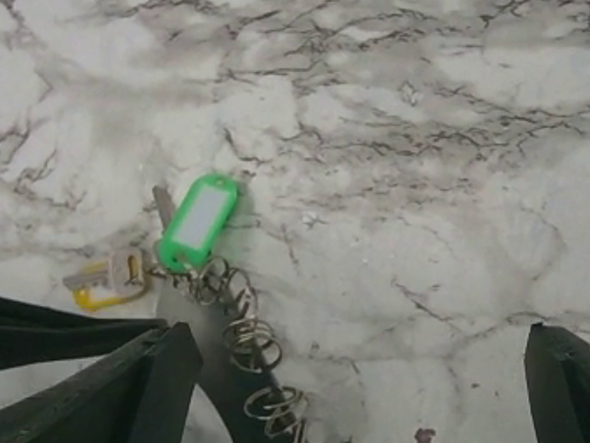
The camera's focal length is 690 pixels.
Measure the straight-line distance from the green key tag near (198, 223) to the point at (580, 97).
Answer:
~168 mm.
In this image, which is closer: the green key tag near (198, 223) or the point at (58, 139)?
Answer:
The green key tag near (198, 223).
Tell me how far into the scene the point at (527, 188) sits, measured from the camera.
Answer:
~258 mm.
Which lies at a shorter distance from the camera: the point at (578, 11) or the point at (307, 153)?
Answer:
The point at (578, 11).
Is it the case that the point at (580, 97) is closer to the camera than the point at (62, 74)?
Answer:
Yes.
